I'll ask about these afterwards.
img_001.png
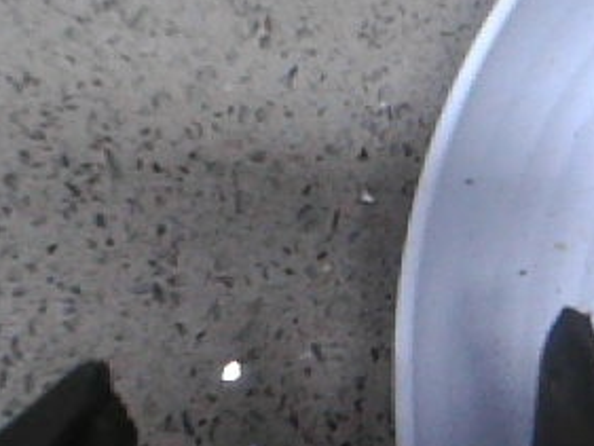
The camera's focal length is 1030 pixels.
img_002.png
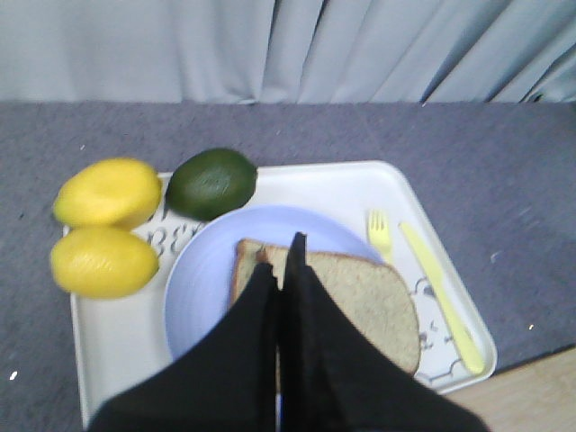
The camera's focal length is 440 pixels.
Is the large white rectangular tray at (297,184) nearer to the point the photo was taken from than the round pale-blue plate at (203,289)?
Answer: no
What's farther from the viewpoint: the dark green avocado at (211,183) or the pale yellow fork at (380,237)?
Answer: Between the dark green avocado at (211,183) and the pale yellow fork at (380,237), the greater distance from the camera belongs to the pale yellow fork.
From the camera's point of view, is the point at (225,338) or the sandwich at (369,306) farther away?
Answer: Given the sandwich at (369,306) and the point at (225,338), the farther one from the lens is the sandwich at (369,306).
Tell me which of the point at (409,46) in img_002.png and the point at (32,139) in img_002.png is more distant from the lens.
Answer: Of the point at (409,46) in img_002.png and the point at (32,139) in img_002.png, the one with the larger depth is the point at (409,46) in img_002.png.
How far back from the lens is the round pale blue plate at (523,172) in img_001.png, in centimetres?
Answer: Relative to the camera, the round pale blue plate at (523,172) in img_001.png sits at a depth of 16.7 cm.
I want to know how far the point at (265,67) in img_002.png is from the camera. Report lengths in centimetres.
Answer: In camera coordinates, the point at (265,67) in img_002.png has a depth of 49.7 cm.
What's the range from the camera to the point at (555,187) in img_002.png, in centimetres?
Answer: Along the camera's viewing axis, the point at (555,187) in img_002.png is 66.0 cm out.
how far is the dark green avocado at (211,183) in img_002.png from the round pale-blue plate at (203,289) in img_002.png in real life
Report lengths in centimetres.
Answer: The segment joining the round pale-blue plate at (203,289) in img_002.png and the dark green avocado at (211,183) in img_002.png has a length of 9.6 cm.
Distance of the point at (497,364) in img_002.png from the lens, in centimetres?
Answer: The depth of the point at (497,364) in img_002.png is 45.8 cm.
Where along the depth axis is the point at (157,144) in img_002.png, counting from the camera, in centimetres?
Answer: The point at (157,144) in img_002.png lies at roughly 46.8 cm from the camera.
